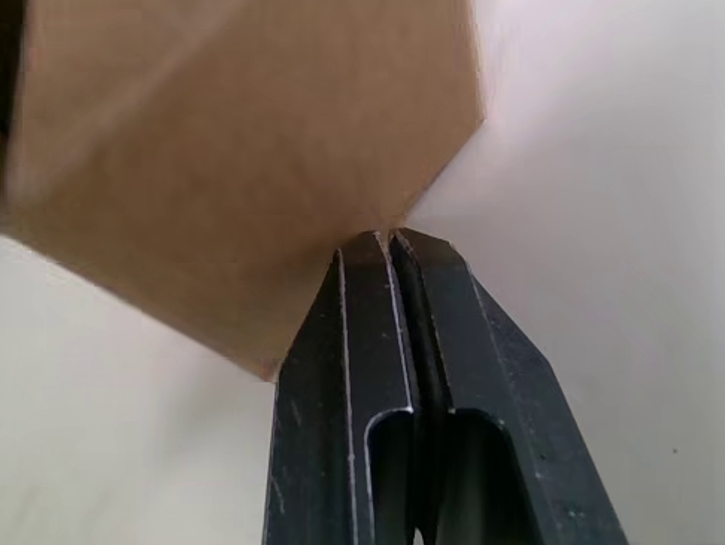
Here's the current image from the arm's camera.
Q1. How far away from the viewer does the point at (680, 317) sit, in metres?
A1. ~0.098 metres

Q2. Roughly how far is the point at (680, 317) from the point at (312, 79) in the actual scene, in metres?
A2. ~0.072 metres

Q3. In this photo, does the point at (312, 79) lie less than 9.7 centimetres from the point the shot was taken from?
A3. Yep

